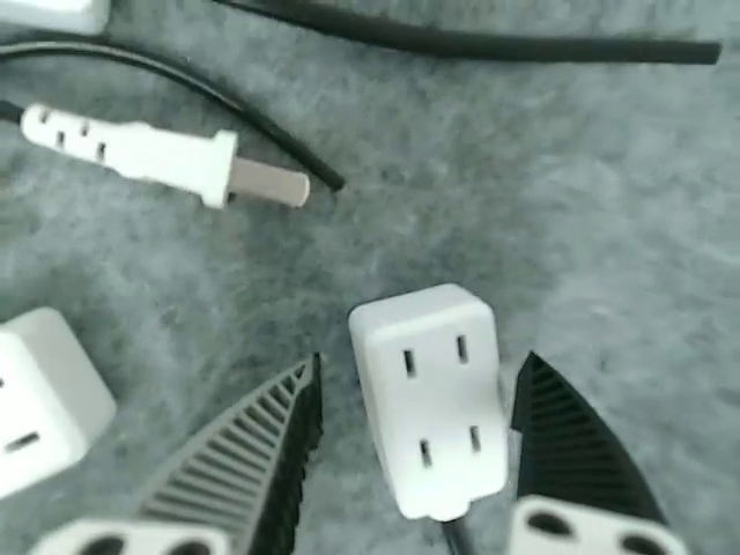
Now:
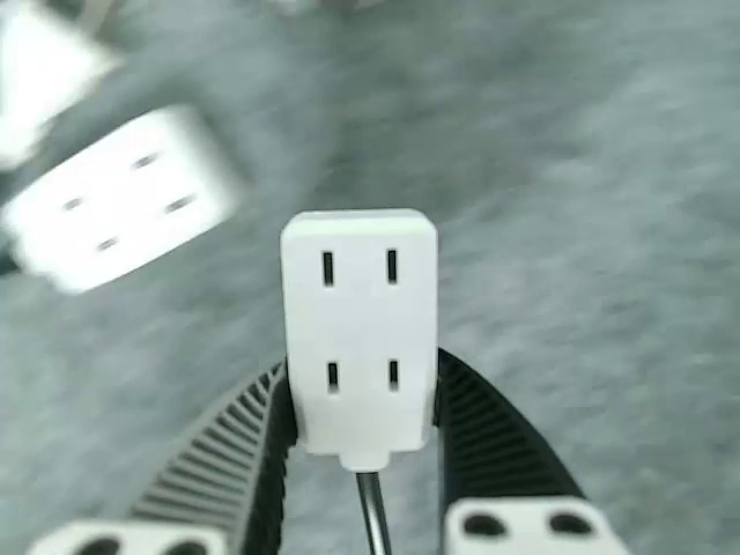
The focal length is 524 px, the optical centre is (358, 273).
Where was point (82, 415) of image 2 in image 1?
out of view
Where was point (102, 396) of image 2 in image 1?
out of view
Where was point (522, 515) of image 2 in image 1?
on the gripper
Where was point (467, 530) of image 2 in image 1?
on the gripper
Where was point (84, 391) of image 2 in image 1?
out of view
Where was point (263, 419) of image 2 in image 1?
on the gripper
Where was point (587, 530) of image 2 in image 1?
on the gripper
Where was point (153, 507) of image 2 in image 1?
on the gripper
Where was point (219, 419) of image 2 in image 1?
on the gripper
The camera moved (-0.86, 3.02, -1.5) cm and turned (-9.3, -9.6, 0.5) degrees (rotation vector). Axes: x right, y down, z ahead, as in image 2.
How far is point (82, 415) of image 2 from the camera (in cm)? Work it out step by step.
Match in image 1: out of view, so can't triangulate
Depth by eye ≈ 16.4 cm
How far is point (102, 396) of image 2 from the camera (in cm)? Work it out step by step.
Match in image 1: out of view, so can't triangulate
Depth by eye ≈ 16.0 cm
